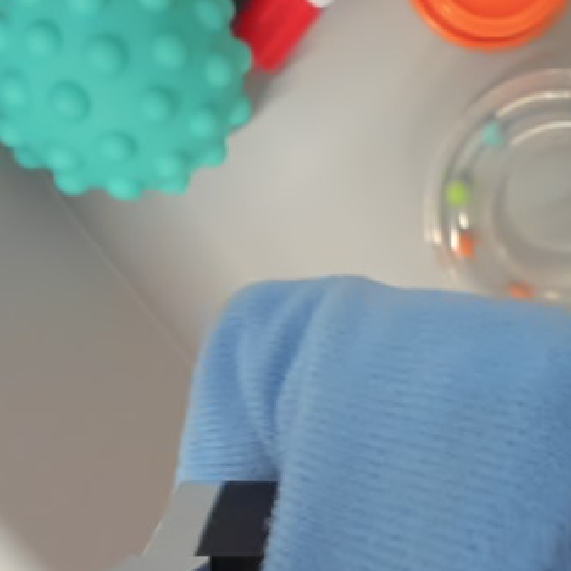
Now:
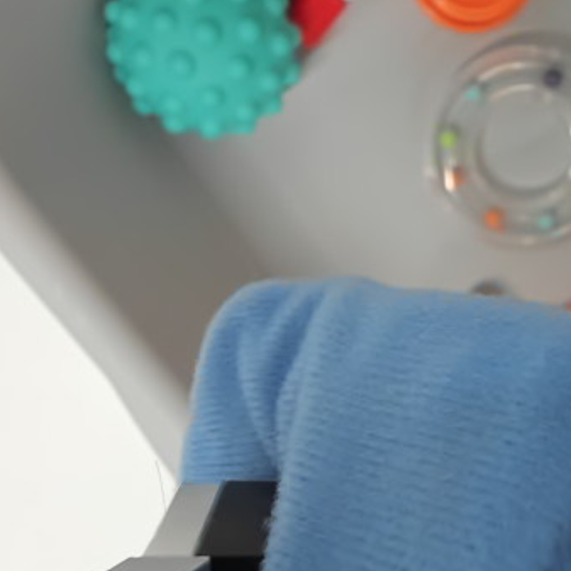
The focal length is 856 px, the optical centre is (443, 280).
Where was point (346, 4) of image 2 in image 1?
[317, 13]
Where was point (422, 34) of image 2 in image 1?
[422, 54]
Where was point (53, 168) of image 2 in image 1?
out of view
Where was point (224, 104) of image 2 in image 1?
[138, 157]
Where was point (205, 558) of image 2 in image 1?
on the gripper
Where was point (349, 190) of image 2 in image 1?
[325, 260]
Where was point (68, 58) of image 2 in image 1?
out of view
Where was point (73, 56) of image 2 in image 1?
out of view
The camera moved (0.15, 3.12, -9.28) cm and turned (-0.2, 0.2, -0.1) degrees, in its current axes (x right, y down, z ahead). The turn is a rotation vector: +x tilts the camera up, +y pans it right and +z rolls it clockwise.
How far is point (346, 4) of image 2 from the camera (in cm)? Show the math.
In image 1: (317, 13)
Lens distortion: small
Corrected for the turn = (317, 13) rotated by (0.2, -0.2, 0.1) degrees = (314, 9)
Parallax in x = 314 - 346 = -32 px
Pixels from centre = 314 - 443 = -129 px
Depth = (focal length × move right - pixels from centre × move ahead) / parallax = (856 × 0.15 - (-129) × (-9.28)) / (-32) = (128.4 - 1197.12) / (-32) = -1068.72 / (-32) = 33.4 cm
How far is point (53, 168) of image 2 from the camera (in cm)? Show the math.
In image 1: out of view, so can't triangulate
Depth ≈ 28.0 cm
